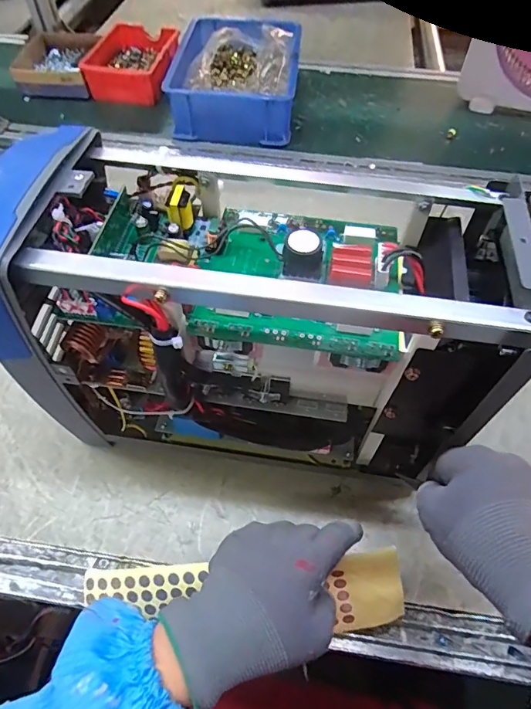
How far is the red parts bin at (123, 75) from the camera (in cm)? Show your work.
Edges: (78, 64), (170, 64)
Real size ≈ 17.6 cm
Size in the image = 170 - 78 = 92 px
Focal length ≈ 440 px
Depth = focal length × real size / size in the image = 440 × 17.6 / 92 = 84.2 cm
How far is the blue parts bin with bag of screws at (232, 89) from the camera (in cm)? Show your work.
Edges: (162, 83), (297, 83)
Real size ≈ 24.0 cm
Size in the image = 297 - 162 = 135 px
Depth = focal length × real size / size in the image = 440 × 24.0 / 135 = 78.2 cm
